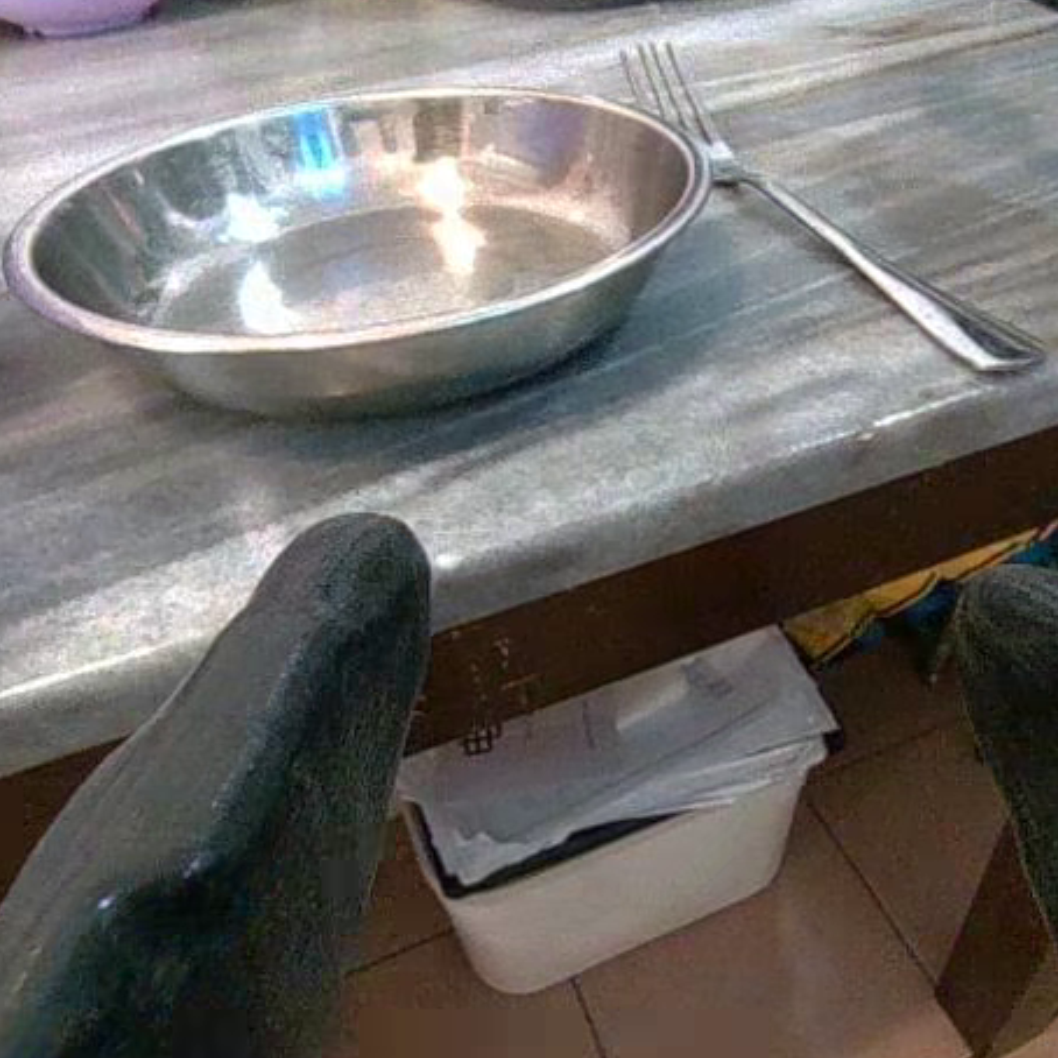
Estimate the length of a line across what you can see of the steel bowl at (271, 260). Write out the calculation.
True span ≈ 14.1 cm
Edges: (8, 278), (675, 233)
Span in pixels = √((675 - 8)² + (278 - 233)²) = 669 px
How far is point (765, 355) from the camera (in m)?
0.22
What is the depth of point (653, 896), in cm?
82.5
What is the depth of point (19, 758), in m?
0.16
